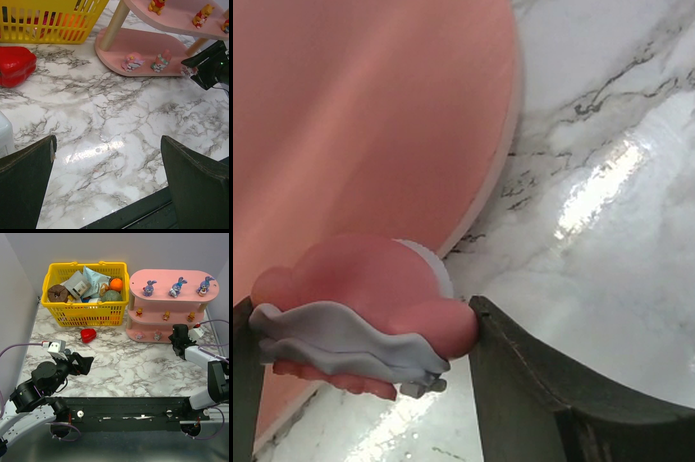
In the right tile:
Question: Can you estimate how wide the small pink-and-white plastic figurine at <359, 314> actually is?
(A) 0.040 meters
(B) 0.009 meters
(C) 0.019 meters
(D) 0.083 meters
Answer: A

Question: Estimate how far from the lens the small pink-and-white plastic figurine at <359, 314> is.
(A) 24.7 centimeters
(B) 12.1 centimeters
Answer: B

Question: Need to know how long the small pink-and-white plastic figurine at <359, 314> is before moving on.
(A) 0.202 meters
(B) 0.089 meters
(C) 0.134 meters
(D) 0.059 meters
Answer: D

